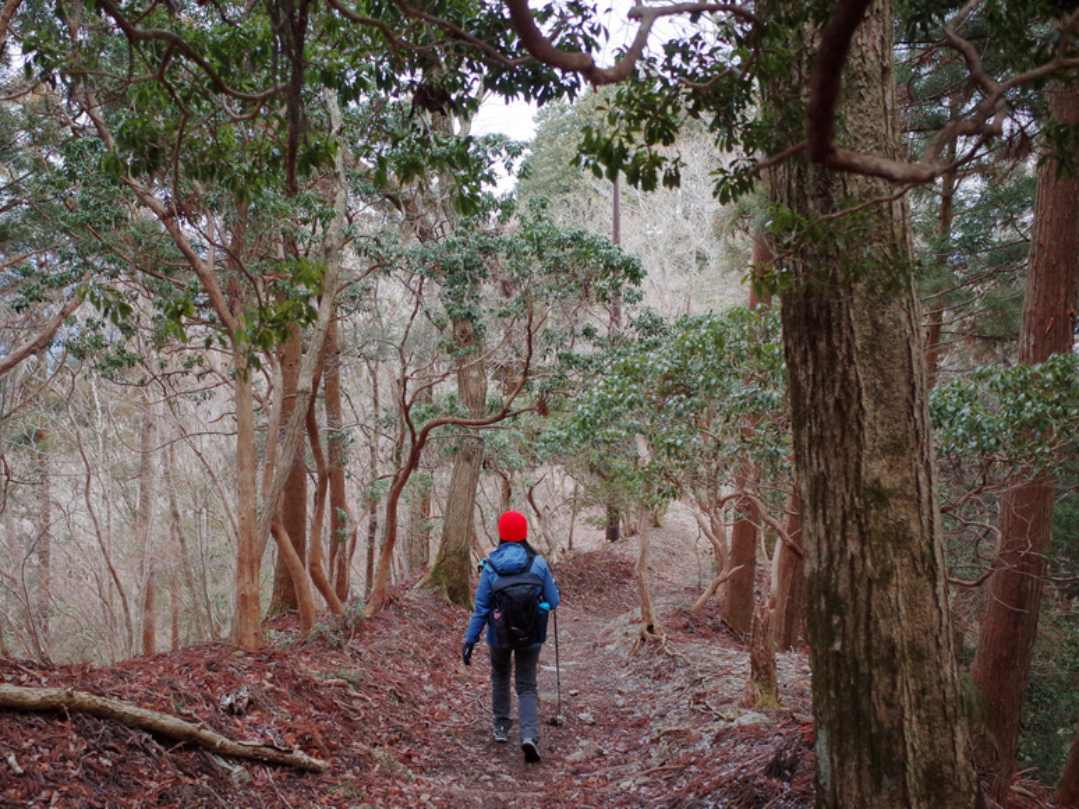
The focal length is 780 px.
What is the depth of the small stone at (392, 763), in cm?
617.2
